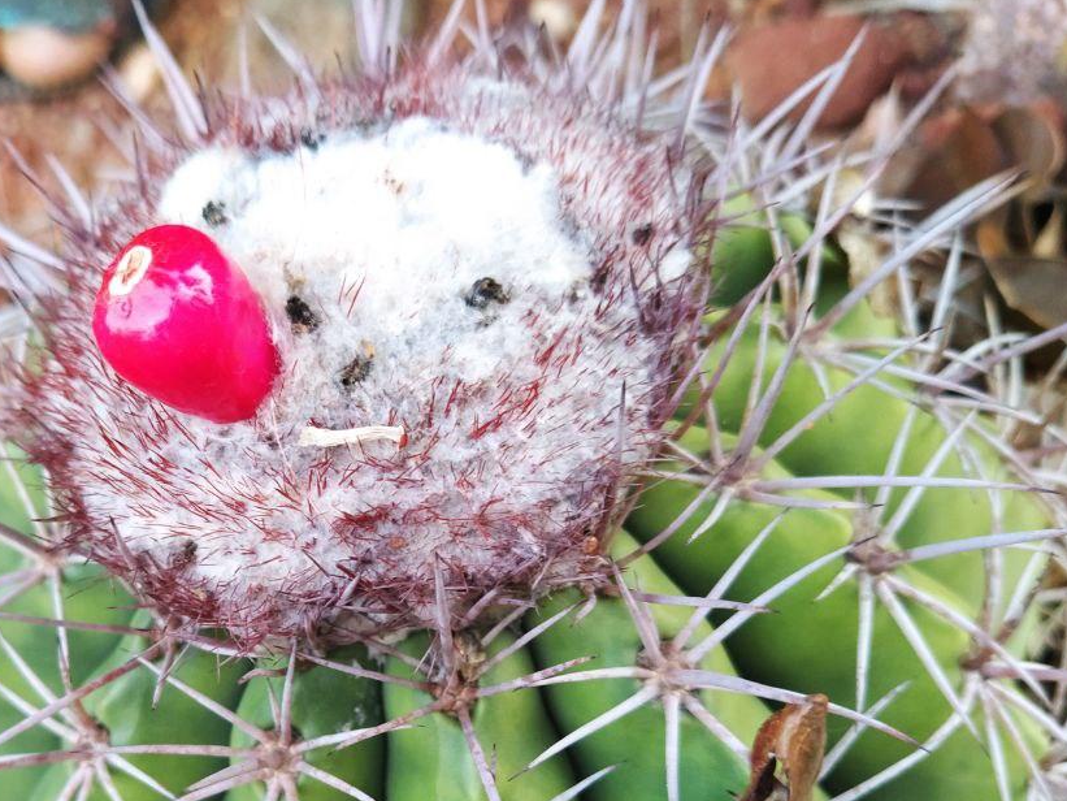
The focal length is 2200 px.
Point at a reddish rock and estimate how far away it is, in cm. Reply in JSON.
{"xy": [812, 53], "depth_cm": 41.7}
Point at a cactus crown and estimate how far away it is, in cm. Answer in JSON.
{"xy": [386, 351], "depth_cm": 25.1}
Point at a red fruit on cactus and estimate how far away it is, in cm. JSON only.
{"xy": [185, 325], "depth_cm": 23.2}
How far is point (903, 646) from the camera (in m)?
0.27
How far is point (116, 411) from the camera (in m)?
0.26
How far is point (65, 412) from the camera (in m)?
0.28
